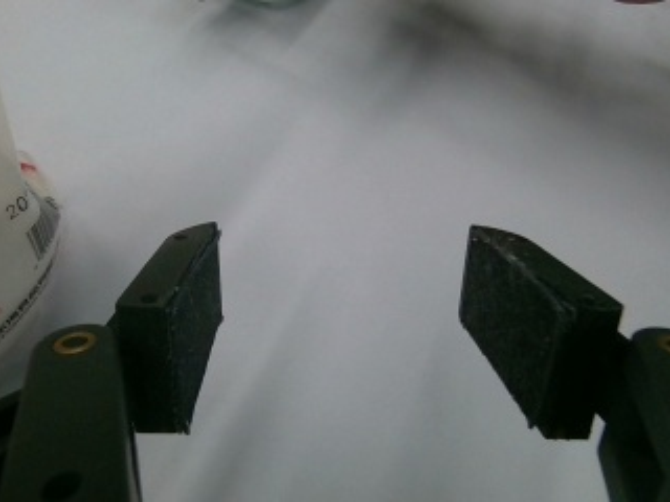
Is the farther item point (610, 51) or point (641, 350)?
point (610, 51)

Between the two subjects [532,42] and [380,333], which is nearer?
[380,333]

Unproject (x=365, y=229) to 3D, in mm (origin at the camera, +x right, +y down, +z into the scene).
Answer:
(14, -10, 211)

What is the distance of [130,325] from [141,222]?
12.8cm

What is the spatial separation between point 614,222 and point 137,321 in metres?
0.257

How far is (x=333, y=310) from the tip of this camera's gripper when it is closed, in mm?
76

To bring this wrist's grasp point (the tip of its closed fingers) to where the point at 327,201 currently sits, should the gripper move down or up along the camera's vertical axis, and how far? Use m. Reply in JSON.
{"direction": "up", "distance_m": 0.030}

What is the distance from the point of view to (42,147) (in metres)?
0.190

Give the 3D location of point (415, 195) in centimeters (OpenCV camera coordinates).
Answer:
(3.9, -2.7, 22.9)

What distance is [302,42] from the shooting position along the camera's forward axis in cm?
26.5

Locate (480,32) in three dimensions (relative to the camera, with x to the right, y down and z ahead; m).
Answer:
(0.097, -0.147, 0.312)

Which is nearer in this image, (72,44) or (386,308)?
(386,308)

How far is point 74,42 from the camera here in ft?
0.734

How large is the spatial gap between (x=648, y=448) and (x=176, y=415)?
0.070 m

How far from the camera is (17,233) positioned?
11.0cm

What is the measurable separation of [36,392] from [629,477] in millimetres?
84

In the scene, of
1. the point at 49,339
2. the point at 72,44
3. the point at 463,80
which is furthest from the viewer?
the point at 463,80

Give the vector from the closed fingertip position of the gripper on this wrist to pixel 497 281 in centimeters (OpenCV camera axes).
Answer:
(3.2, 0.0, -1.8)

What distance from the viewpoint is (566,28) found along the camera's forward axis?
33.7 cm

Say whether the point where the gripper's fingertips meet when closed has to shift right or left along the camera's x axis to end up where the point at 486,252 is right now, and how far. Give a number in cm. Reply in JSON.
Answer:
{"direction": "right", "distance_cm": 3.1}

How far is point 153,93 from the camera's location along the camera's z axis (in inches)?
8.68

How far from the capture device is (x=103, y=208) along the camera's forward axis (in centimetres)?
18.4

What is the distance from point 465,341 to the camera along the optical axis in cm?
19.5

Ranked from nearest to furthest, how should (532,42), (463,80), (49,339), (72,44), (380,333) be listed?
1. (49,339)
2. (380,333)
3. (72,44)
4. (463,80)
5. (532,42)

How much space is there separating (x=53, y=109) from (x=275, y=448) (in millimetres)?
181

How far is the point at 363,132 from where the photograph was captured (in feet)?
0.790

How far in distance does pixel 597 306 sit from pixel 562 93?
269 mm
